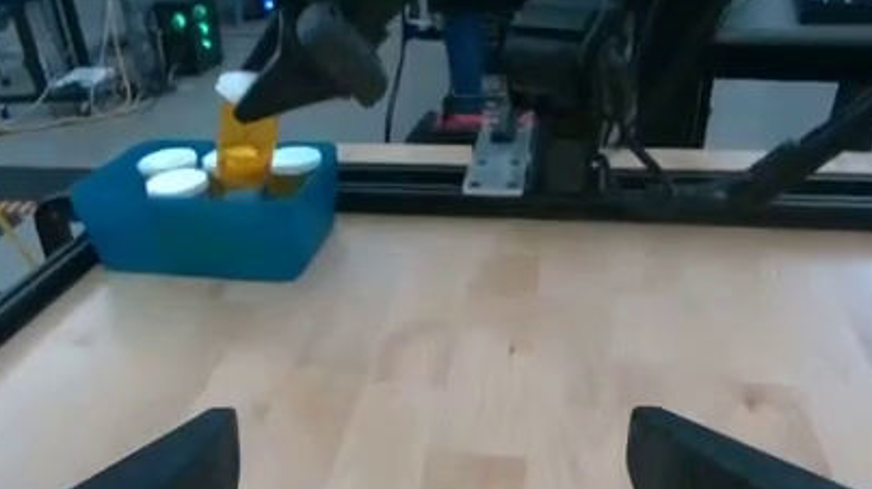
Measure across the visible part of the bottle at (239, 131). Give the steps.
Actual size ~ 3.9 cm
Opposite edges: (219, 131), (275, 131)
Size in the image = 275 - 219 = 56 px
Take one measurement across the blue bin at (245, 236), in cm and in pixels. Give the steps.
Actual size ~ 19.5 cm
Opposite edges: (74, 208), (333, 212)
Size in the image = sqrt((333 - 74)**2 + (212 - 208)**2) = 259 px
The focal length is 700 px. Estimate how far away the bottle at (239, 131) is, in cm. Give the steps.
Depth = focal length * actual size / size in the image = 700 * 3.9 / 56 = 48.8 cm
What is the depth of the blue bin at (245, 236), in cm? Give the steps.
Depth = focal length * actual size / size in the image = 700 * 19.5 / 259 = 52.7 cm
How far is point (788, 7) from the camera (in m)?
0.88
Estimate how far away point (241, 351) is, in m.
0.44
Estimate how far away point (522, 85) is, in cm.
54.5
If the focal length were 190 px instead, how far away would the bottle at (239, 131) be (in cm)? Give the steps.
Depth = focal length * actual size / size in the image = 190 * 3.9 / 56 = 13.2 cm
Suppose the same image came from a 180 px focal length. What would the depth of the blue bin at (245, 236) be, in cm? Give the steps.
Depth = focal length * actual size / size in the image = 180 * 19.5 / 259 = 13.6 cm
